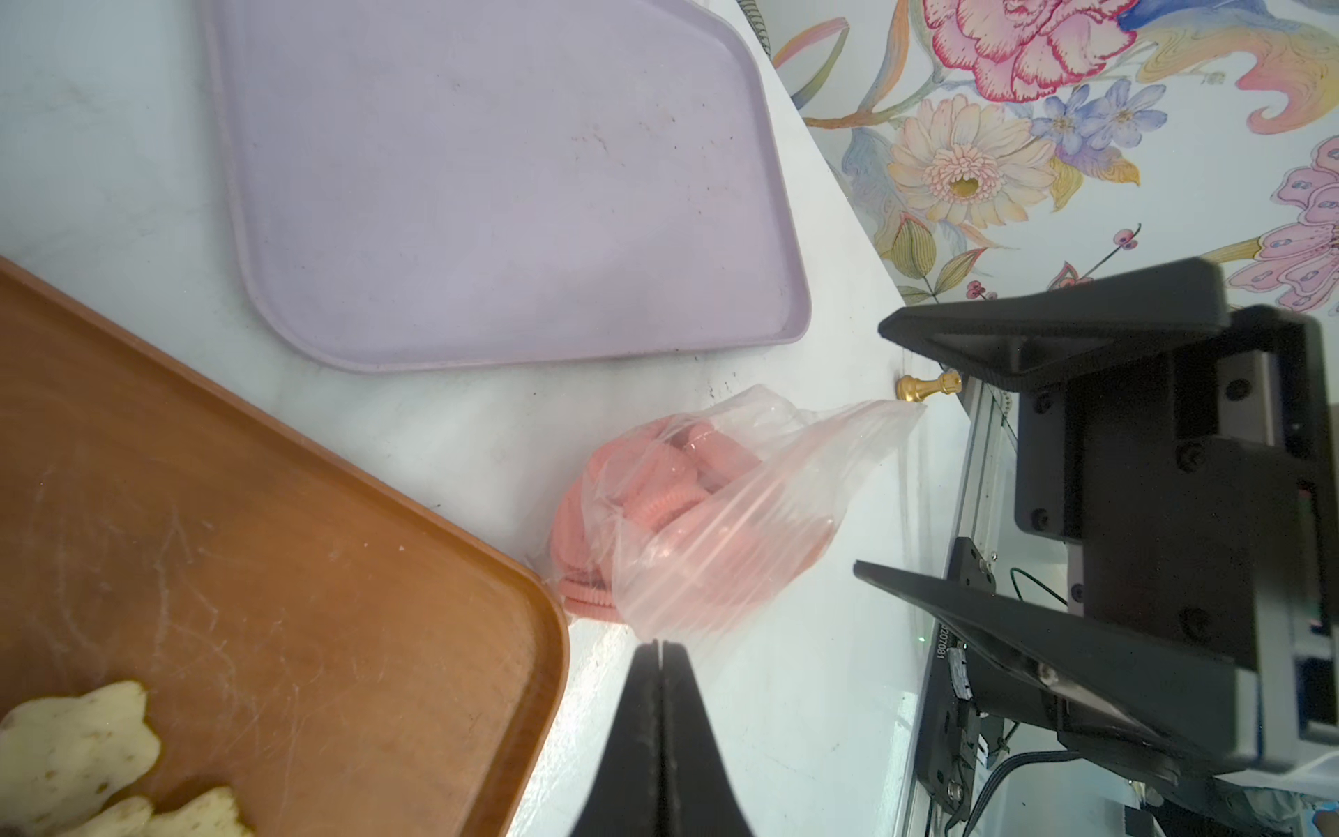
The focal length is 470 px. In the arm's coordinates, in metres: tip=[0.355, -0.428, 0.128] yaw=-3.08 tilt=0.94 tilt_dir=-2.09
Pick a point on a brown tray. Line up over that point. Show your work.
Brown tray: at (346, 649)
Where the gripper would land: (489, 615)
Gap right in the picture ≈ -0.044 m
Gap up in the picture ≈ -0.006 m
Picture right, in the arm's axes = (cos(yaw), sin(yaw)) = (cos(-3.08), sin(-3.08)) = (-0.998, -0.062)
Picture up, in the arm's axes = (-sin(yaw), cos(yaw)) = (0.062, -0.998)
Move = gap right · picture right + gap up · picture up = -0.044 · (-0.998, -0.062) + (-0.006) · (0.062, -0.998) = (0.044, 0.009) m
New position = tip + move = (0.355, -0.428) + (0.044, 0.009) = (0.399, -0.419) m
Distance to move = √(0.044² + 0.009²) = 0.045 m
Lined up before the move (within 0.02 m)? 0.045 ≥ 0.02, so no
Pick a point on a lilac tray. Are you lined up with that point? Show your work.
Lilac tray: at (504, 172)
Where the gripper would land: (489, 615)
Gap right in the picture ≈ -0.012 m, after correcting for the viewing angle (in raw pixels, the point is right of the landing spot)
Gap up in the picture ≈ 0.179 m
Picture right, in the arm's axes = (cos(yaw), sin(yaw)) = (cos(-3.08), sin(-3.08)) = (-0.998, -0.062)
Picture up, in the arm's axes = (-sin(yaw), cos(yaw)) = (0.062, -0.998)
Move = gap right · picture right + gap up · picture up = -0.012 · (-0.998, -0.062) + 0.179 · (0.062, -0.998) = (0.023, -0.178) m
New position = tip + move = (0.355, -0.428) + (0.023, -0.178) = (0.378, -0.606) m
Distance to move = √(0.023² + (-0.178)²) = 0.179 m
Lined up (within 0.02 m)? 0.179 ≥ 0.02, so no
